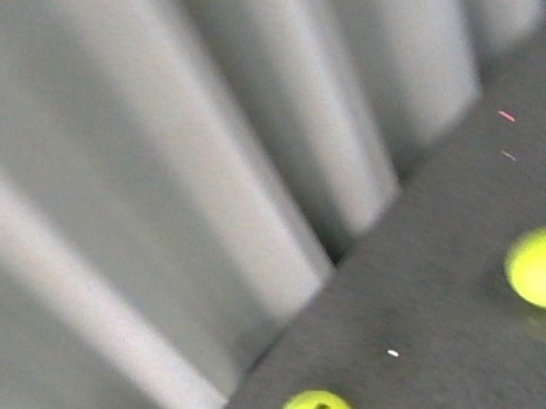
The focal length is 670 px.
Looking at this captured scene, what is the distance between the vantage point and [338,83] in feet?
2.030

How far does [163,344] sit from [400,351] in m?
0.234

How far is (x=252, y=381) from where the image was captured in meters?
0.692

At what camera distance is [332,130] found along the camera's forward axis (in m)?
0.645

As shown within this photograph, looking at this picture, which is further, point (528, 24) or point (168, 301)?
point (528, 24)

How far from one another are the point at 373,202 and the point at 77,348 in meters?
0.348

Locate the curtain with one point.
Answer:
[0,125]

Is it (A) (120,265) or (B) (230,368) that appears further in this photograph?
(B) (230,368)

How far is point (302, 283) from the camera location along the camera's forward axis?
68.8cm

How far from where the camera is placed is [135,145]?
52.5 centimetres

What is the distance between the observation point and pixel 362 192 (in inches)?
27.71

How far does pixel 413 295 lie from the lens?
693mm

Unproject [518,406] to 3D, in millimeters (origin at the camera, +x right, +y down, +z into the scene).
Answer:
(207, 171, 568)

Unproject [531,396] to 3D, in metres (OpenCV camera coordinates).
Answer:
(0.218, 0.163, 0.569)

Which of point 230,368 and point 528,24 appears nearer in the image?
point 230,368

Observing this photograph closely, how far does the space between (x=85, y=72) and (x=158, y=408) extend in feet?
1.064

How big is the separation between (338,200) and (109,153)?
27.6cm

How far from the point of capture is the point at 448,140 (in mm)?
824
